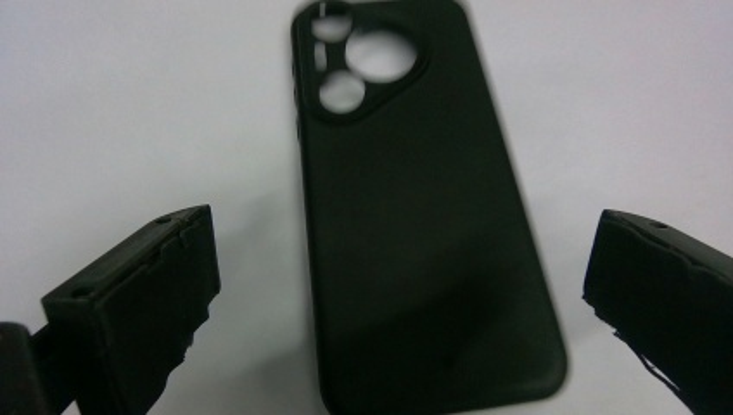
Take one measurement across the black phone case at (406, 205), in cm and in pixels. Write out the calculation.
Real size: about 7.5 cm
Opposite edges: (307, 213), (519, 196)
Size in the image = sqrt((519 - 307)^2 + (213 - 196)^2) = 213 px
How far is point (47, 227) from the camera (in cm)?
13.5
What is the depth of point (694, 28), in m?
0.168
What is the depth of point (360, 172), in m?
0.133
